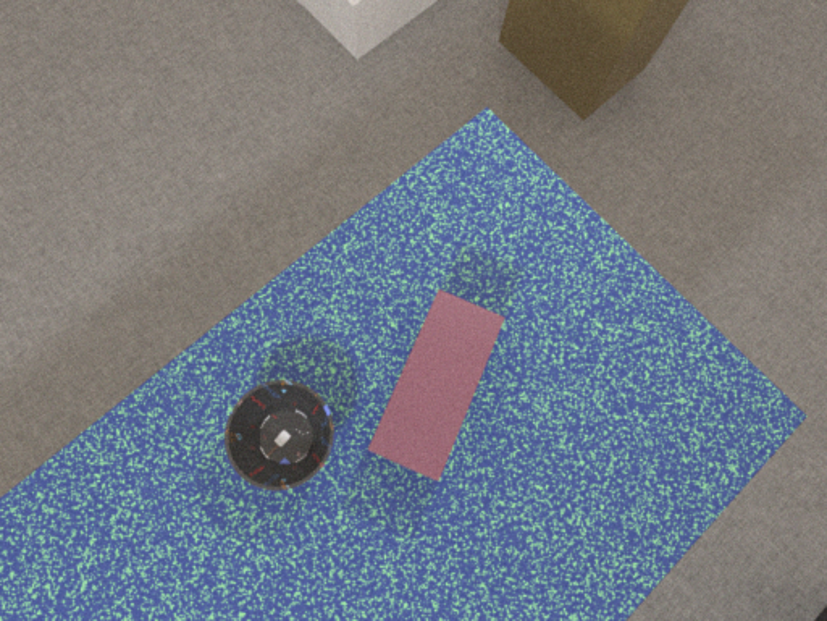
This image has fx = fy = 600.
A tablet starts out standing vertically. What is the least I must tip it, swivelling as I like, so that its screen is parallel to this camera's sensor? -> 75 deg.
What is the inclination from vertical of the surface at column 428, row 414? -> 90 deg.
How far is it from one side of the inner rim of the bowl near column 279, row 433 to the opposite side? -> 12 centimetres.
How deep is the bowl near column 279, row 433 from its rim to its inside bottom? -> 5 centimetres.
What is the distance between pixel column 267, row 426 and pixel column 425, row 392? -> 20 centimetres.
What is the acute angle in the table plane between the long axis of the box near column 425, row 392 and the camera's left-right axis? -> 67 deg.
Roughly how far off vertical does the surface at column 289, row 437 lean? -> 90 deg.
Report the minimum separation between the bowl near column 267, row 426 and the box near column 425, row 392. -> 4 centimetres.
